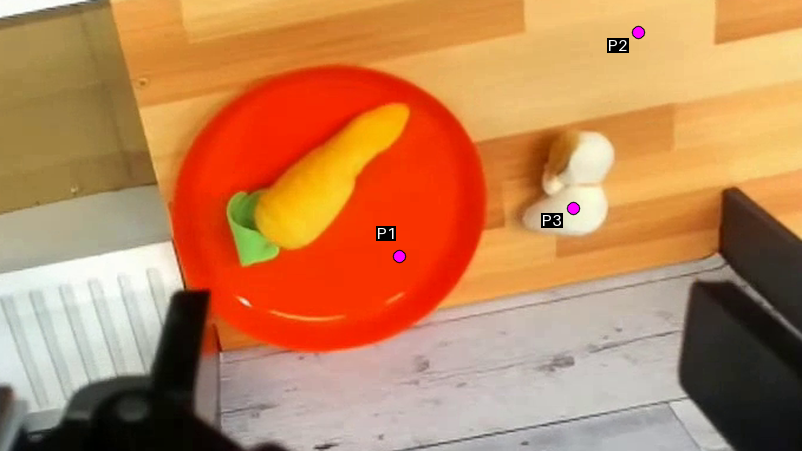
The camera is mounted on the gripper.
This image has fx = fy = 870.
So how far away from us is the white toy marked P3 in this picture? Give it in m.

0.541

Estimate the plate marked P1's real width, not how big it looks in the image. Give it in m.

0.195

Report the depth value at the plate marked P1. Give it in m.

0.554

